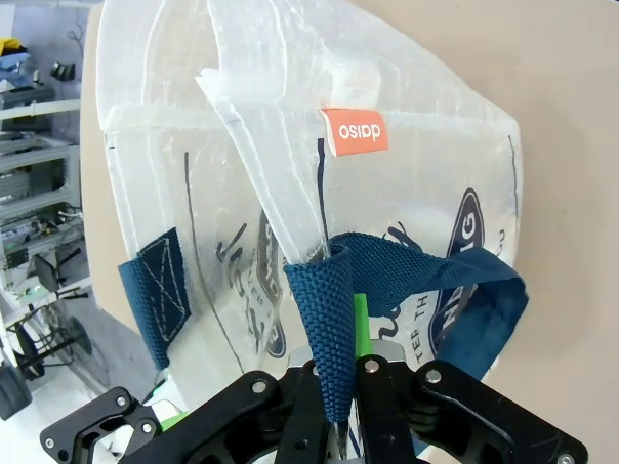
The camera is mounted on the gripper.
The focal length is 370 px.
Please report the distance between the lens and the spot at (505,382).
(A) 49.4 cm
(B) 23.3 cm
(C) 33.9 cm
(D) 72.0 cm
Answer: (C) 33.9 cm
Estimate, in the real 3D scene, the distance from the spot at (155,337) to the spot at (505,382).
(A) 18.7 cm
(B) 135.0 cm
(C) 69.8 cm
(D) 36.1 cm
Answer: (D) 36.1 cm
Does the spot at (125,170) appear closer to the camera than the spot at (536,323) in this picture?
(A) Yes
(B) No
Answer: (A) Yes
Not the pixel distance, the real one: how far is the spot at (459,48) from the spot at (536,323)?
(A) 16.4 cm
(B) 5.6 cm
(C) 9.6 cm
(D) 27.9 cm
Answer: (D) 27.9 cm
